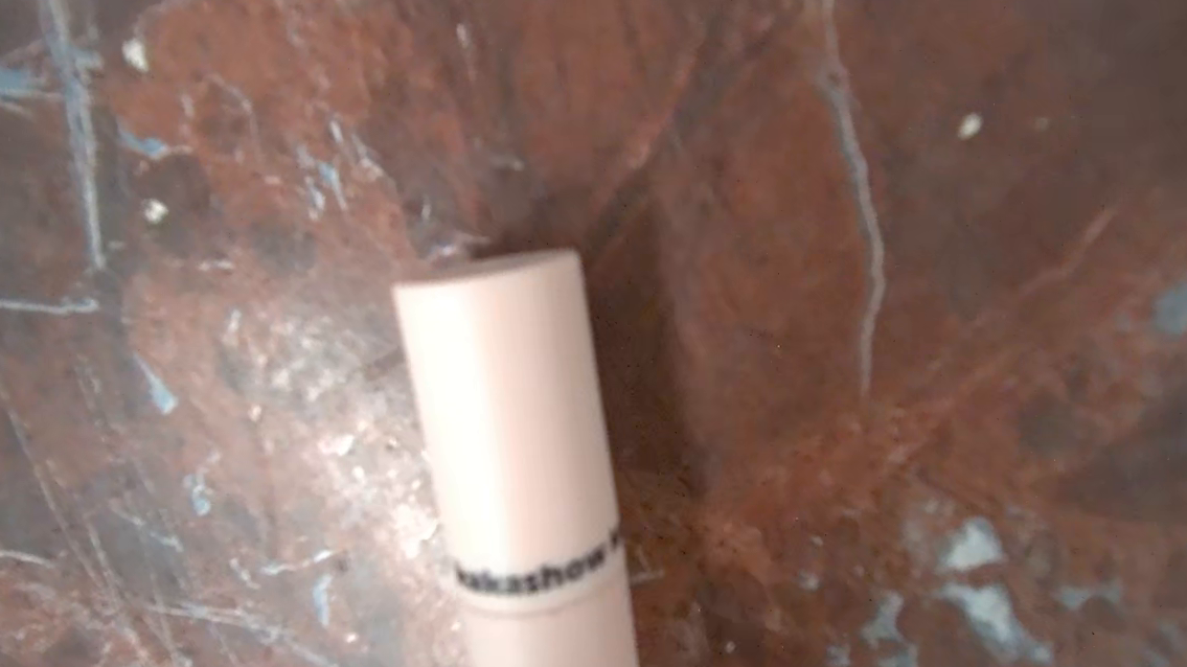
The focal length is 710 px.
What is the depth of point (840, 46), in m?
0.068
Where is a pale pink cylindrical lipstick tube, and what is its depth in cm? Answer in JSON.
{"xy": [543, 593], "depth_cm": 7.0}
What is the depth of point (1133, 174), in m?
0.067
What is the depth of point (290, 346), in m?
0.085
